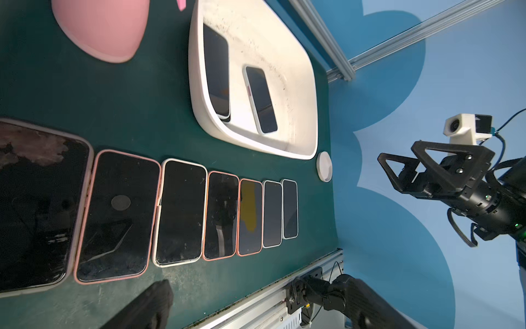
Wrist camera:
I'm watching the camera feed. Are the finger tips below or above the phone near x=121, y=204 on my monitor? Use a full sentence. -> The finger tips appear below the phone near x=121, y=204 in the image.
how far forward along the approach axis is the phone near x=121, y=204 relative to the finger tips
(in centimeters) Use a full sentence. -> The approach-axis offset between the TCP and the phone near x=121, y=204 is 13.0 centimeters.
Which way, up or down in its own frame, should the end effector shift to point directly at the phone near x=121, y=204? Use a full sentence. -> For pointing at the phone near x=121, y=204, the required vertical shift in the end effector's frame is down.
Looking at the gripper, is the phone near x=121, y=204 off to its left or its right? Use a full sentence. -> From the hand's current position, the phone near x=121, y=204 is to the left.
